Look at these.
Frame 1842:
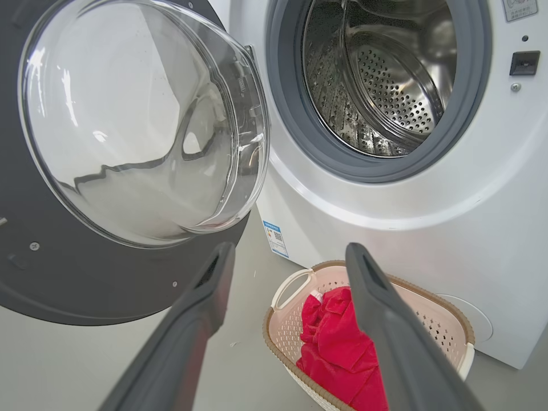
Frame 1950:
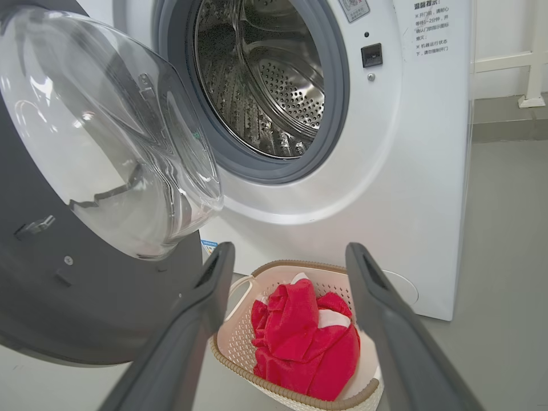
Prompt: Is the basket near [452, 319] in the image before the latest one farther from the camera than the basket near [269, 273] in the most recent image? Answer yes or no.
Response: no

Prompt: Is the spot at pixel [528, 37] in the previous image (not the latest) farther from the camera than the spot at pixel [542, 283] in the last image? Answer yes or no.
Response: no

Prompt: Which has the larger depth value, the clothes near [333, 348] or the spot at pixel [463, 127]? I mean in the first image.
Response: the clothes near [333, 348]

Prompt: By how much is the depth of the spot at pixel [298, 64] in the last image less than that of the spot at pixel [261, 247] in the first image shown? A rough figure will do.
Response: 203 millimetres

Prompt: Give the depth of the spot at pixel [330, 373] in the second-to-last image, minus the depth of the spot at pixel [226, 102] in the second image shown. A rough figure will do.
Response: -260 millimetres

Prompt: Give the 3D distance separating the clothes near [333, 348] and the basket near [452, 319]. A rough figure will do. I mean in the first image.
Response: about 188 millimetres

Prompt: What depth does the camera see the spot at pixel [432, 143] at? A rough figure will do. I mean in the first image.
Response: about 362 millimetres

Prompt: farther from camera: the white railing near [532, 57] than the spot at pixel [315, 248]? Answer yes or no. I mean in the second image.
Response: yes

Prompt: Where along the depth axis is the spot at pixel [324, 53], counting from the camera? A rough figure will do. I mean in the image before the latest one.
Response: about 655 millimetres

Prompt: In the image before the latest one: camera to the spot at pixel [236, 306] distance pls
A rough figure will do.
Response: about 718 millimetres

